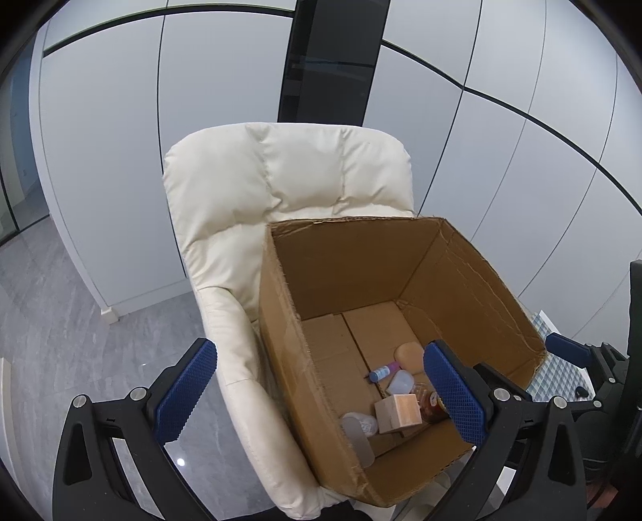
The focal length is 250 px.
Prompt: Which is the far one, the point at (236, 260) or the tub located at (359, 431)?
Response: point at (236, 260)

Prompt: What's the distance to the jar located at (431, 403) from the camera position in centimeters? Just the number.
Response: 31.3

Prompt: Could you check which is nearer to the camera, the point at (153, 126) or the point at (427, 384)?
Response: point at (427, 384)

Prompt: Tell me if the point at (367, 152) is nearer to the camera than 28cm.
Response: No.

